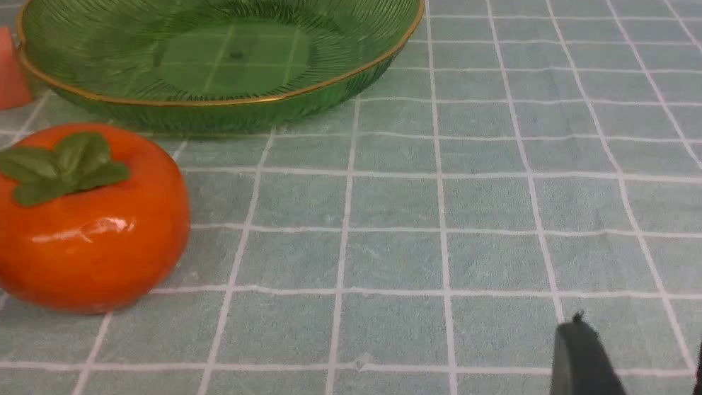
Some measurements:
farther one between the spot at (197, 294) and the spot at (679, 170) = spot at (679, 170)
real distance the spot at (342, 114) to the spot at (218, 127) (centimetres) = 8
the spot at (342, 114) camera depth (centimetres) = 39
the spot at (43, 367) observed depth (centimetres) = 26
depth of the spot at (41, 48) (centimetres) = 40
